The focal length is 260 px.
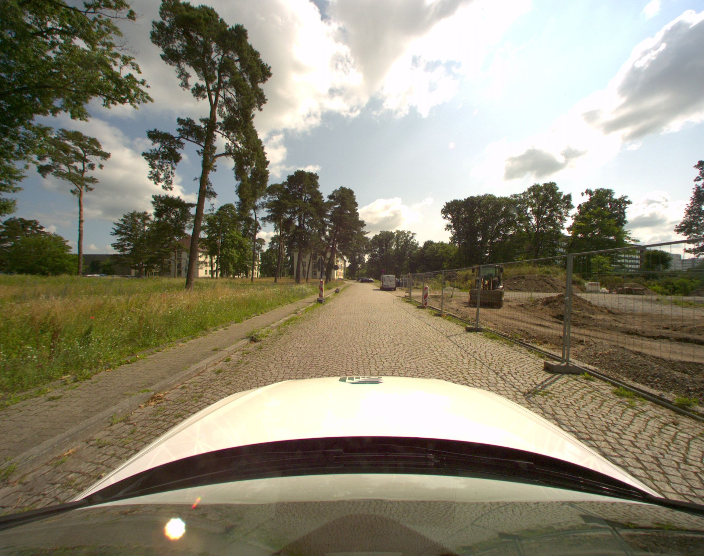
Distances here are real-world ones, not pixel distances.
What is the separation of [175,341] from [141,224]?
95075 millimetres

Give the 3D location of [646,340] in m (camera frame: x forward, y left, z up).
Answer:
(8.20, -9.00, -1.95)

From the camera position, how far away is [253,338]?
6.80 m

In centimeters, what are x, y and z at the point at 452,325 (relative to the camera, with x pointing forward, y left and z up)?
(871, -315, -160)

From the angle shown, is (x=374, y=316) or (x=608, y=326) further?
(x=608, y=326)

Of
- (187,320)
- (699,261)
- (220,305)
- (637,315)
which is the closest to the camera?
(187,320)

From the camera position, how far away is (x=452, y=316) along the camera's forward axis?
1073cm

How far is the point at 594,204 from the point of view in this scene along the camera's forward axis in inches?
2239

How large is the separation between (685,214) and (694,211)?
116 centimetres

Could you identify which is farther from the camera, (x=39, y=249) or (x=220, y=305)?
(x=39, y=249)

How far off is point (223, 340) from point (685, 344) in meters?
12.8

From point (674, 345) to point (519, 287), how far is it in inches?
959

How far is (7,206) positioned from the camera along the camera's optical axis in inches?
681

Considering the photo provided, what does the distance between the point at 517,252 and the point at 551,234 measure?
12.0 m

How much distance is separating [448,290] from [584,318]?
1796 cm

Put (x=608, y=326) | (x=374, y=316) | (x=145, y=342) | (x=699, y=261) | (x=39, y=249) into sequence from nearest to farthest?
(x=145, y=342) < (x=374, y=316) < (x=608, y=326) < (x=699, y=261) < (x=39, y=249)

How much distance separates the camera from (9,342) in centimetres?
364

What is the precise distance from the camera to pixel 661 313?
50.7 feet

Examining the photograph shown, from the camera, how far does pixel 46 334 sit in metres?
4.59

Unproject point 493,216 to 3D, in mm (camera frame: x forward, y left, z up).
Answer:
(75660, -39154, 16946)

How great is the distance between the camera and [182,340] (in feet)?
20.1

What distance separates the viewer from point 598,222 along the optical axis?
52622mm

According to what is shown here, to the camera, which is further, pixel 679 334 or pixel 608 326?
pixel 608 326
